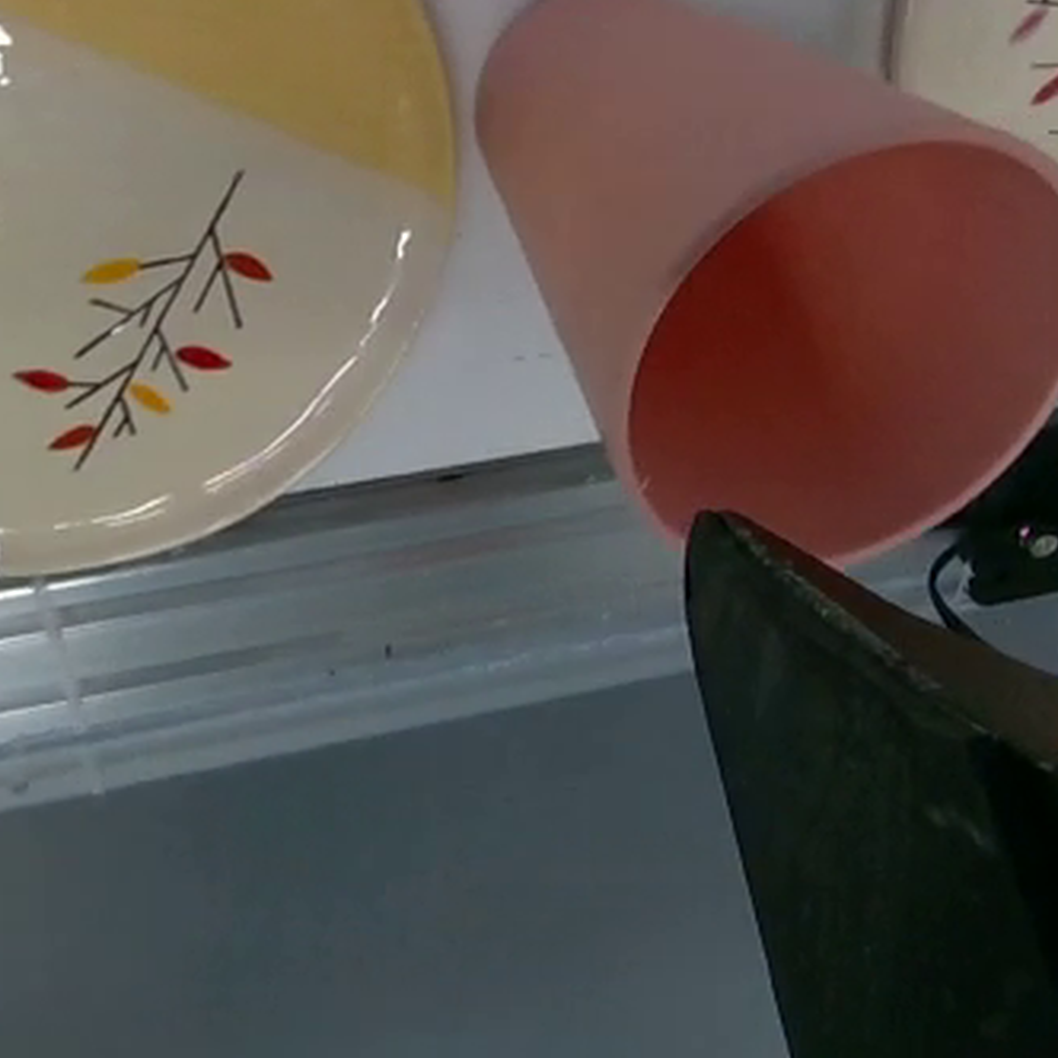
If this photo were cut into a left photo and a right photo, which one, left or right, would the pink cup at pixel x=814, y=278 mostly be missing from?
1) right 2) left
2

To put the pink cup dead centre, is aiming the camera a bit more to the right the correct fix?
1) yes 2) no
1

